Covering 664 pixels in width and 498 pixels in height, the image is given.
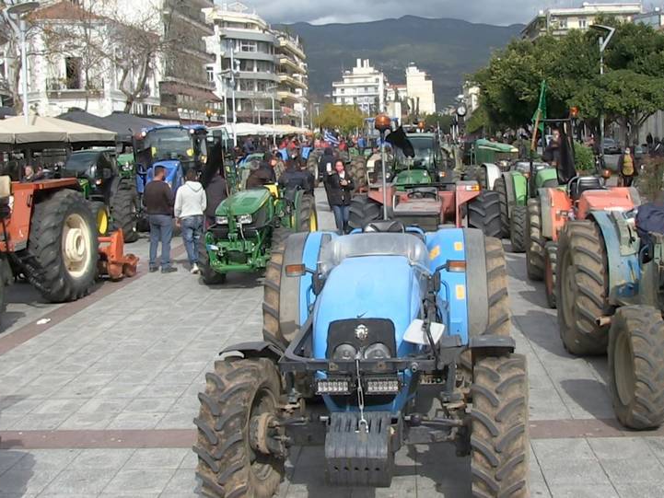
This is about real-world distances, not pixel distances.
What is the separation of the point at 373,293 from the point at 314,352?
0.44 metres

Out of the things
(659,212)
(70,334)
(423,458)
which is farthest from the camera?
(70,334)

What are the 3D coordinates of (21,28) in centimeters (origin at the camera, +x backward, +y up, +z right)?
(-1892, 490, -691)

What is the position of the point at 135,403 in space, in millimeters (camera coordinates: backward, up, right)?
(-6645, -1206, -1529)

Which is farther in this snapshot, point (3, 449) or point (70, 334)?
point (70, 334)

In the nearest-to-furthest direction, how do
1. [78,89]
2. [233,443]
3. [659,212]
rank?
[233,443] < [659,212] < [78,89]

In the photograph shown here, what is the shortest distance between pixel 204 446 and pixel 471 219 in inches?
382

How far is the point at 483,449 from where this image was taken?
396 cm

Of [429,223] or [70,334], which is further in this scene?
[429,223]

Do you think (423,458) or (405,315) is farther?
(423,458)

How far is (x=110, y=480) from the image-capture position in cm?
515

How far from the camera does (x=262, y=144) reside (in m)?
49.6

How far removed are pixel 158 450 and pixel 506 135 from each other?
47201mm

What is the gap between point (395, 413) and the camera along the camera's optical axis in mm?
4145

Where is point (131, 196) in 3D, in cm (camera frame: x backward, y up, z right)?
(-1636, 101, -385)

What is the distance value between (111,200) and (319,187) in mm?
15249

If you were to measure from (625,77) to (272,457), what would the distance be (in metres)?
26.8

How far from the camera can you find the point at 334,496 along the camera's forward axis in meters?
4.76

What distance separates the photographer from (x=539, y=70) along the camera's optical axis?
113 ft

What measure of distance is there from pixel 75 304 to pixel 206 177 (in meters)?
3.19

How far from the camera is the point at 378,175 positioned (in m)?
17.8

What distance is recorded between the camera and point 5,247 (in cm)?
980

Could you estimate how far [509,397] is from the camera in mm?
4108
